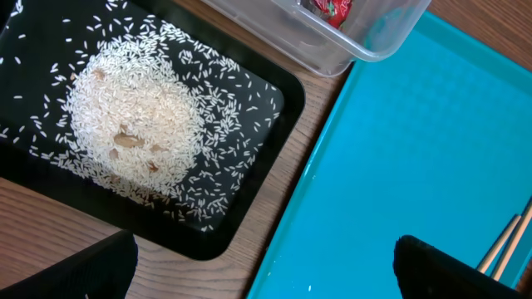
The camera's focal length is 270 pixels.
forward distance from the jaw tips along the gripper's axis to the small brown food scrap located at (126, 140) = 6 inches.
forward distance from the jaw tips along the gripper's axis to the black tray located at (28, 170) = 5 inches.
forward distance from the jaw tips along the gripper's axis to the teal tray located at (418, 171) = 7 inches.
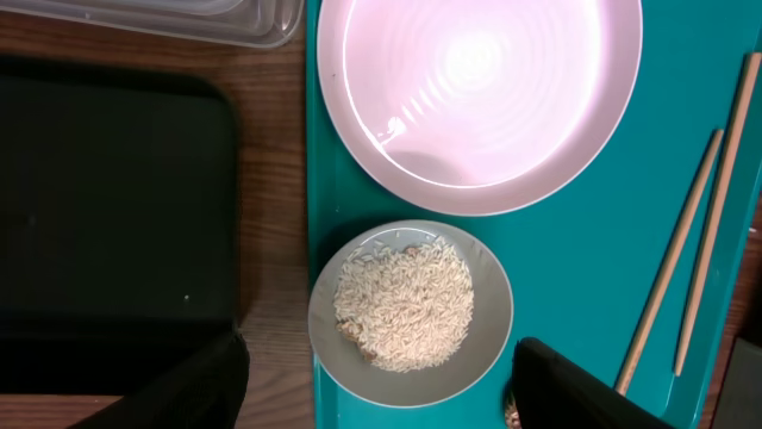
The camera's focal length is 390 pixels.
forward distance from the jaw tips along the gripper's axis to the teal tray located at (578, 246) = 7 inches.
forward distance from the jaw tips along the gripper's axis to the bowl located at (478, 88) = 7 inches.
